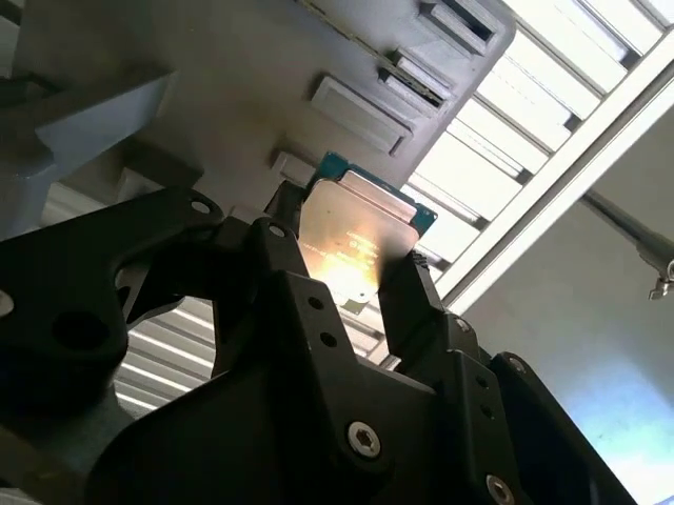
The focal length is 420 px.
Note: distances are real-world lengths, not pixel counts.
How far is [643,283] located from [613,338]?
0.24 meters

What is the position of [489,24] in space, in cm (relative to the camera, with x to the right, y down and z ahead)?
(7.1, -10.6, 19.2)

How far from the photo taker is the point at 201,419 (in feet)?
0.21

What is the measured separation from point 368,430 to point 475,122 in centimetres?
22.3

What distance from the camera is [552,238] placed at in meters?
1.25

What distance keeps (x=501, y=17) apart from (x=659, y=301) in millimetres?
1587

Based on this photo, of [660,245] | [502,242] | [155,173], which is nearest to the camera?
[155,173]

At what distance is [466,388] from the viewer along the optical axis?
0.09 meters

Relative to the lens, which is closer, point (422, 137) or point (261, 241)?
point (261, 241)

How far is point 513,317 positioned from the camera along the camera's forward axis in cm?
141.8

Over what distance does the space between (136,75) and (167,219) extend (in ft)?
0.45

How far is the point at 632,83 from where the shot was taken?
23.4 centimetres

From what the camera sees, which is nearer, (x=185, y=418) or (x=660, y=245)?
(x=185, y=418)

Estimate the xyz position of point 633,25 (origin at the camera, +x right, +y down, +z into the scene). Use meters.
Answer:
(0.158, -0.120, 0.219)

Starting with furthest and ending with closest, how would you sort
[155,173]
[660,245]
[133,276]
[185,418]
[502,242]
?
[660,245]
[502,242]
[155,173]
[133,276]
[185,418]

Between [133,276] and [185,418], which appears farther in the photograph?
[133,276]

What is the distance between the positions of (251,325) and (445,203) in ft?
0.69

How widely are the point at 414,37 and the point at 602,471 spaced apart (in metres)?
0.20

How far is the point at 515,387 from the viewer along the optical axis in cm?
10.4

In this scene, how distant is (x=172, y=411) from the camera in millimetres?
62

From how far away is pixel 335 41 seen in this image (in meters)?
0.22

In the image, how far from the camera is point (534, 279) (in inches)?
52.41

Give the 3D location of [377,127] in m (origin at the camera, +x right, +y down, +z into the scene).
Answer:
(0.023, -0.069, 0.230)
